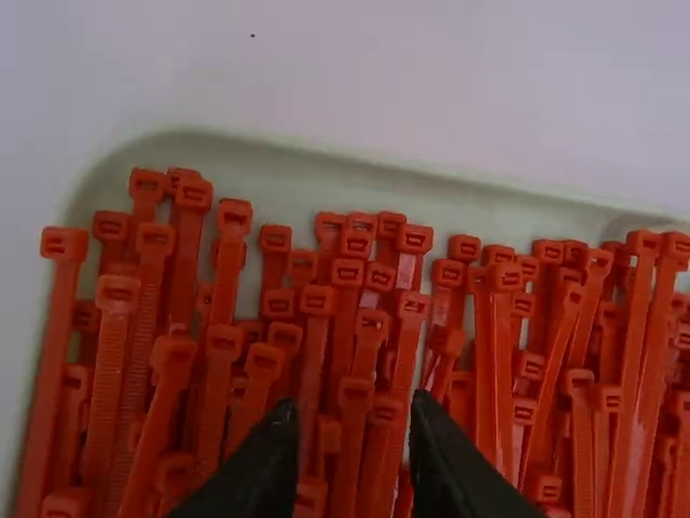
**Question:** How far apart, point to point, are the tray seen at (270, 173) and the bare table seen at (431, 77), in cm?
**Answer:** About 6.8 centimeters.

**Question:** Based on this photo, what's the distance between pixel (166, 291) and pixel (250, 205), in cm?
**Answer:** About 3.3 centimeters.

**Question:** The bare table seen at (431, 77) further away than pixel (250, 205)? (Y/N)
**Answer:** Y.

**Question:** From where this photo was taken, how far away is the tray seen at (270, 173), in cm?
**Answer:** About 12.8 centimeters.

**Question:** Depth-wise, pixel (542, 176) or pixel (140, 214): which comes first?
**Answer:** Pixel (140, 214).

**Question:** Depth reading at pixel (493, 462), in cm?
**Answer:** About 6.3 centimeters.

**Question:** Give the depth of pixel (166, 291) relative to the camera. (Unit: cm)
**Answer:** About 11.5 centimeters.

**Question:** For this image, determine the depth of pixel (538, 323). (Unit: cm)
**Answer:** About 14.0 centimeters.

